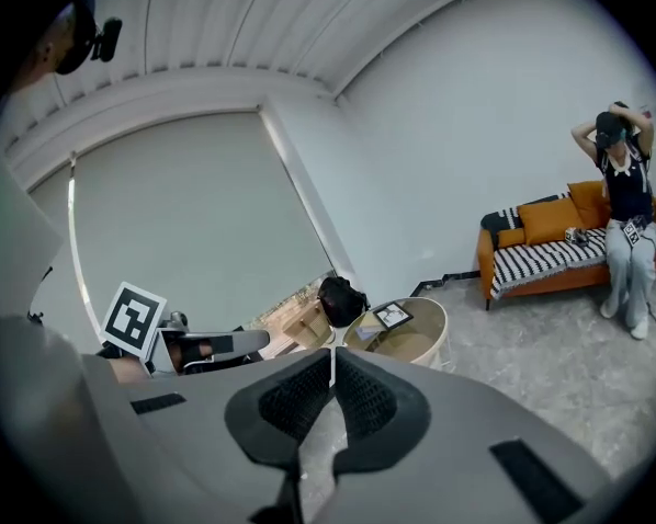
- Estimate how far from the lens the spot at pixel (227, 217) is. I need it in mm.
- Around 1122 mm
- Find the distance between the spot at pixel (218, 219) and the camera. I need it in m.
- Around 1.08 m
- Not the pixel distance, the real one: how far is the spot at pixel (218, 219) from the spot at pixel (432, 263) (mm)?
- Around 2261 mm
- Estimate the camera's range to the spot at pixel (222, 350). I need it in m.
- Around 0.16 m
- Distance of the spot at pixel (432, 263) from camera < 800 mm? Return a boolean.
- False
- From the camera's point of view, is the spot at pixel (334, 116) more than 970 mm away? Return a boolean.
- True
